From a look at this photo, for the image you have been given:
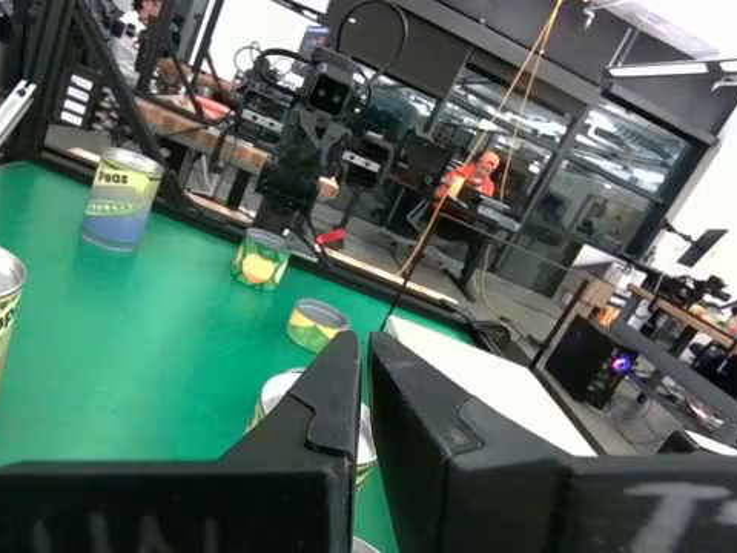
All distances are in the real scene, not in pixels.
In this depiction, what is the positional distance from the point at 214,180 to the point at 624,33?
2.25 metres

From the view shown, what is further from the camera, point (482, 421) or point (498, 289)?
point (498, 289)

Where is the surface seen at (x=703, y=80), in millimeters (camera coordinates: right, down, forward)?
(1657, -972, 2628)

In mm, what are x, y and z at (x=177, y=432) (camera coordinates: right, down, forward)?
(-124, 101, 314)

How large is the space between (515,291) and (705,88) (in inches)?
54.57

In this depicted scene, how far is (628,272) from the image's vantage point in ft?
8.71

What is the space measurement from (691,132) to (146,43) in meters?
2.67

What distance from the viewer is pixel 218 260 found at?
592 mm

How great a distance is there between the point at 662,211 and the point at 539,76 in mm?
1100

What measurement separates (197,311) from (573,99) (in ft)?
8.82

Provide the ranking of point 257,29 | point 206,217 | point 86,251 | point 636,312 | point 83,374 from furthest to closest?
point 636,312 > point 257,29 > point 206,217 > point 86,251 > point 83,374

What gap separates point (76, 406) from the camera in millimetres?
293

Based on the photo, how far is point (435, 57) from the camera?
242.9cm

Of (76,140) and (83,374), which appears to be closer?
(83,374)

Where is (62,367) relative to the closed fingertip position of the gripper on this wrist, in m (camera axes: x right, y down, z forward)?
(-0.205, 0.043, 0.207)

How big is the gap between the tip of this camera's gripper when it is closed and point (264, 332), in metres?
0.39

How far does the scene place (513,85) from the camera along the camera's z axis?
2457mm

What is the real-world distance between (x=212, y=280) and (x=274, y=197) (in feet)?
0.43

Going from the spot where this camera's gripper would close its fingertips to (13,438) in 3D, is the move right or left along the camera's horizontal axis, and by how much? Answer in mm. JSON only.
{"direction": "left", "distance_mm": 193}

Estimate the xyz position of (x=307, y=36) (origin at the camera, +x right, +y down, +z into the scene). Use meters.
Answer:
(-0.263, -1.032, 2.127)

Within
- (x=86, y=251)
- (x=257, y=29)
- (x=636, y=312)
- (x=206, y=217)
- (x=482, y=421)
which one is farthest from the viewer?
(x=636, y=312)

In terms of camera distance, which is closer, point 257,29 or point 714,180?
point 257,29

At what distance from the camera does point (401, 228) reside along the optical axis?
8.733 feet

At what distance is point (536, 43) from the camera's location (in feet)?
7.89

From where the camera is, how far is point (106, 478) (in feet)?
0.11

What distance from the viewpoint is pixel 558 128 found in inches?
107.02

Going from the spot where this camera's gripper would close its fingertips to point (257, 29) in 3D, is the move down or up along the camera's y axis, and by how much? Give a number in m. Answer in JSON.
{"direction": "up", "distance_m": 1.074}
